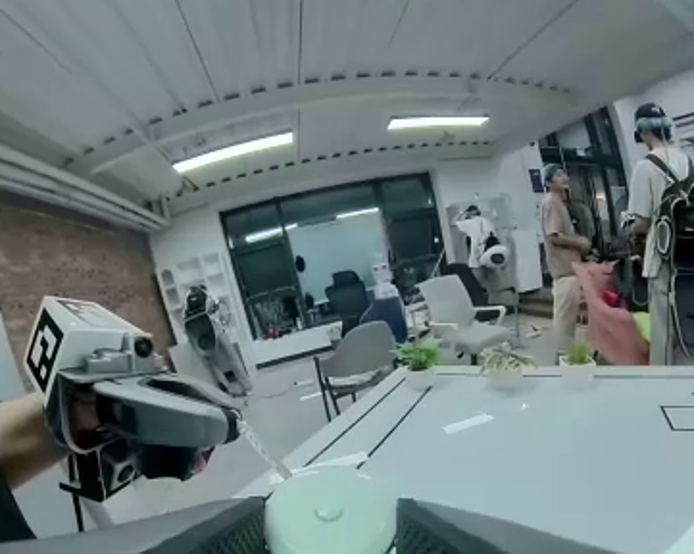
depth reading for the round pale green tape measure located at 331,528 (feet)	0.3
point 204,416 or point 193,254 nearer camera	point 204,416
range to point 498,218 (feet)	14.9
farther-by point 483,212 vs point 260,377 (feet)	2.1
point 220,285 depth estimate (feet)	13.4
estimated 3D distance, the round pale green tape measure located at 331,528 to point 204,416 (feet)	0.4
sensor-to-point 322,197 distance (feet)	15.5
